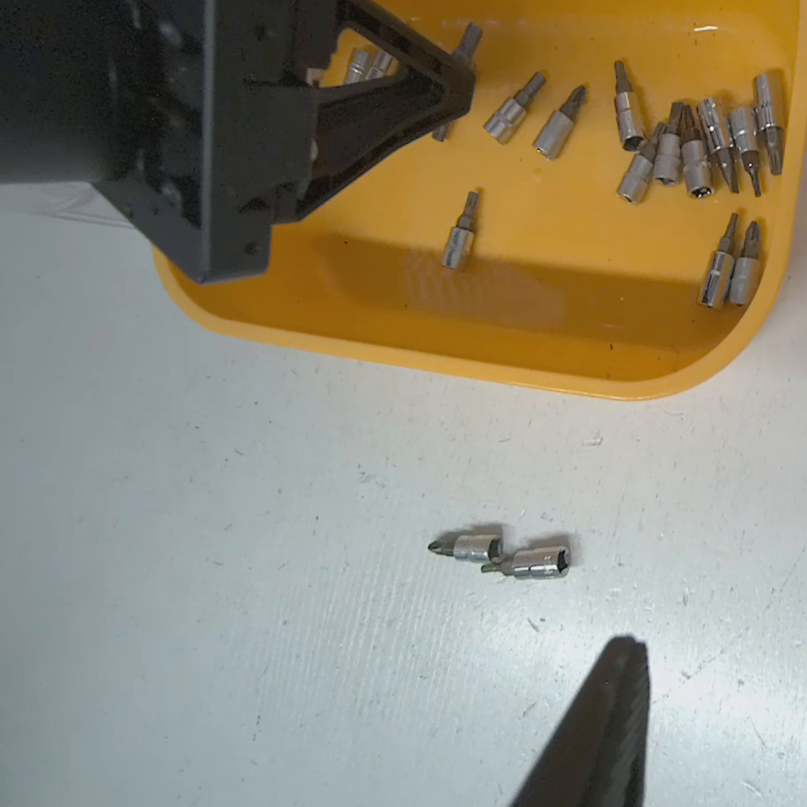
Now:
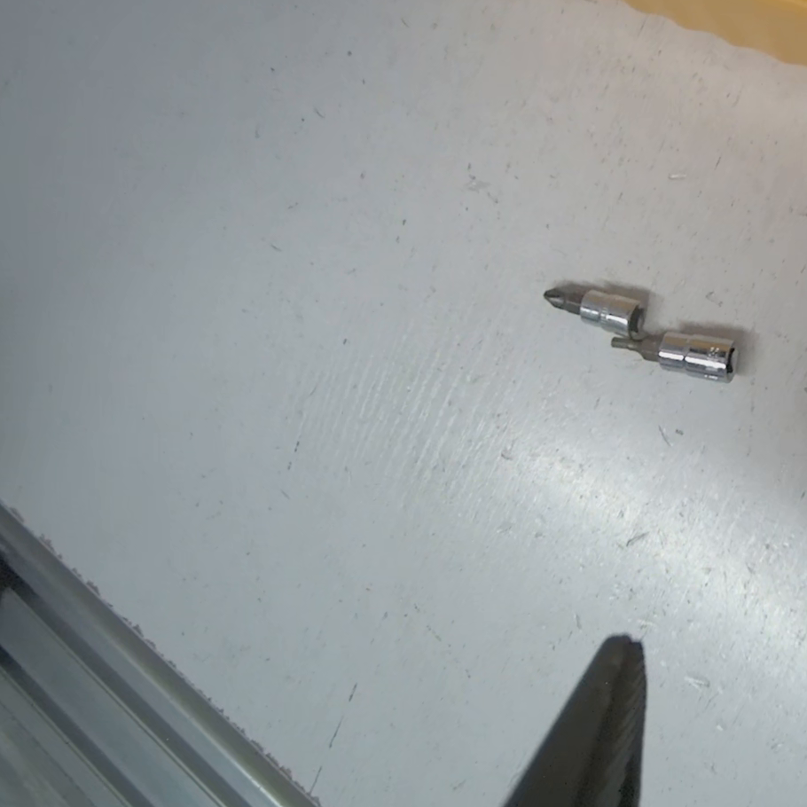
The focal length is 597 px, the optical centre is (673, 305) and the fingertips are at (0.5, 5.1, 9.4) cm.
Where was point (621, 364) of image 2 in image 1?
[492, 582]
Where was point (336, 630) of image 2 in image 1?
out of view
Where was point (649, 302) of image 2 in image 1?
[503, 532]
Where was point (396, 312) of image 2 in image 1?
[322, 589]
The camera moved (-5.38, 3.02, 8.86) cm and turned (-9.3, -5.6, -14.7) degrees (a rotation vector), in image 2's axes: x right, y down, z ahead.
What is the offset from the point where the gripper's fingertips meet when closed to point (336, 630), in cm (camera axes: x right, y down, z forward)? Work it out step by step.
In image 1: out of view, so can't triangulate
Estimated depth ≈ 20.3 cm
Right of the camera ≈ -11.6 cm
Down from the camera ≈ 10.3 cm
From the fingertips = (right, down, depth) − fingertips = (-11.6, 10.3, 20.3) − (0.5, 5.1, 9.4) = (-12.1, 5.2, 10.9) cm
Between the fingers? no
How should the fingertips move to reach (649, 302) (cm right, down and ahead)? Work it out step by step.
In image 1: (503, 532)
Lens distortion: small
Corrected for the turn = (503, 532) rotated by (9.3, 5.6, 14.7) degrees = (533, 384)
Shift in x = 533 − 649 = -116 px
Pixels from centre = 533 − 673 = -140 px
Depth = (focal length × move right − pixels from centre × move ahead) / shift = (597 × (-5.38) − (-140) × 8.86) / (-116) = (-3211.86 − (-1240.4)) / (-116) = -1971.46 / (-116) = 17.0 cm
Right of the camera = (x − centre x) × depth / focal length = (649 − 673) × 17.0 / 597 = -0.7 cm
Down from the camera = (y − centre y) × depth / focal length = (302 − 305) × 17.0 / 597 = -0.1 cm
From the fingertips = (right, down, depth) − fingertips = (-0.7, -0.1, 17.0) − (0.5, 5.1, 9.4) = (-1.2, -5.2, 7.6) cm
Between the fingers? no
